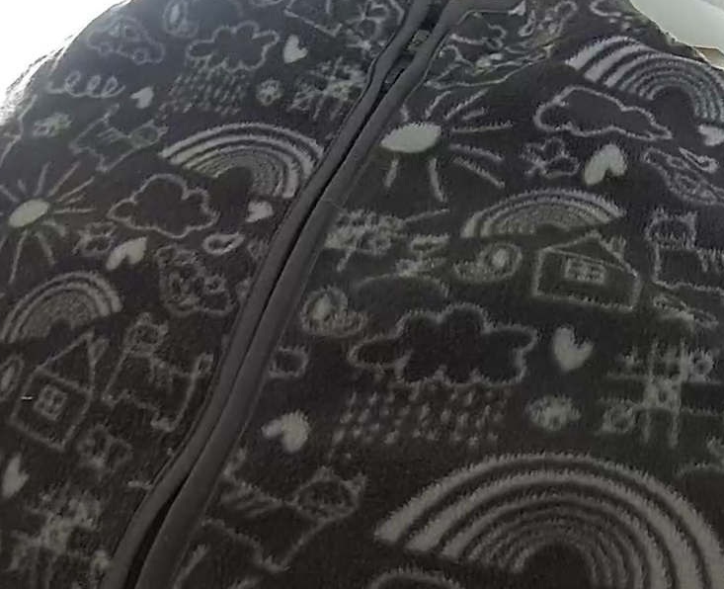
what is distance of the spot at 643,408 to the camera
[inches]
7.0 in from the camera.
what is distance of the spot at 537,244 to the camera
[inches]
8.1 in from the camera.
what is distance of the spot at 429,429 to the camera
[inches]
7.1 in from the camera.
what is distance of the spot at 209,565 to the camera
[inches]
6.1 in from the camera.
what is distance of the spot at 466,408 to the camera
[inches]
7.2 in from the camera.
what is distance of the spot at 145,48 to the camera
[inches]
11.0 in from the camera.
